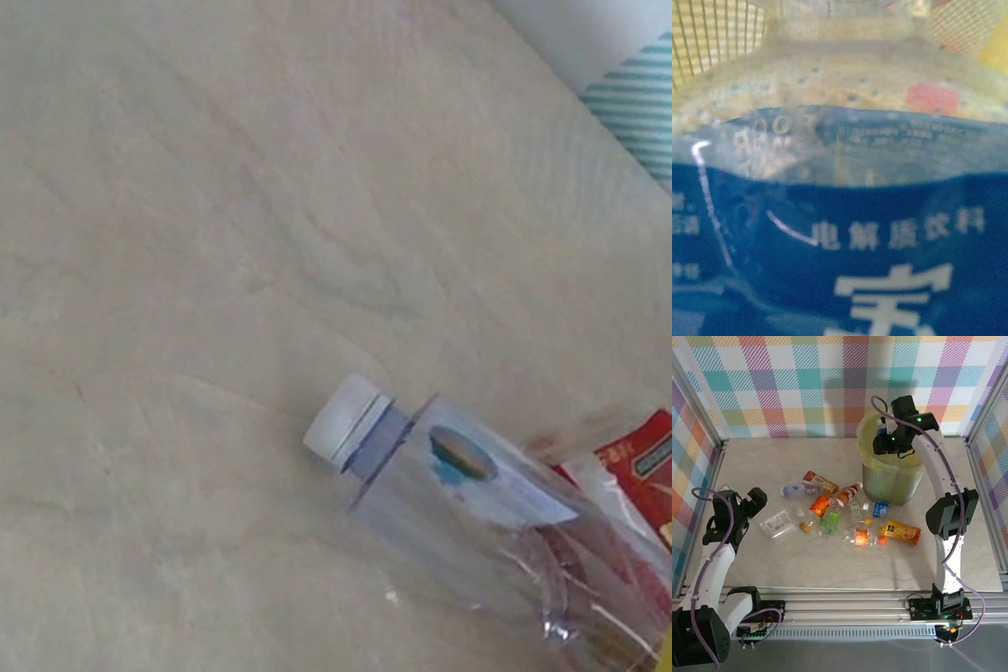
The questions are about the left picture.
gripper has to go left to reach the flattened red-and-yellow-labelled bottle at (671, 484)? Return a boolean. false
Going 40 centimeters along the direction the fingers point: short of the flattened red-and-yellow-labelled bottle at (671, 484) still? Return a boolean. false
